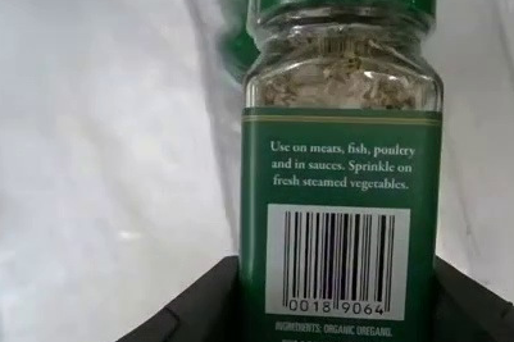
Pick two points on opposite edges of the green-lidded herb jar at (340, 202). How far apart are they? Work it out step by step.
Physical size ≈ 4.1 cm
Opposite edges: (241, 200), (437, 204)
Size in pixels = √((437 − 241)² + (204 − 200)²) = 196 px
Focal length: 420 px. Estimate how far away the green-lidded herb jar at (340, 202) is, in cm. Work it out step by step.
Depth = focal length × physical size / size in pixels = 420 × 4.1 / 196 = 8.8 cm
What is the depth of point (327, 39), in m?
0.086
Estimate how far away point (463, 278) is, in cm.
8.9
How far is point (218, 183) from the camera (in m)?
0.304
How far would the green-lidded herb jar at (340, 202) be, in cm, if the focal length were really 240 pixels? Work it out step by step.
Depth = focal length × physical size / size in pixels = 240 × 4.1 / 196 = 5.0 cm
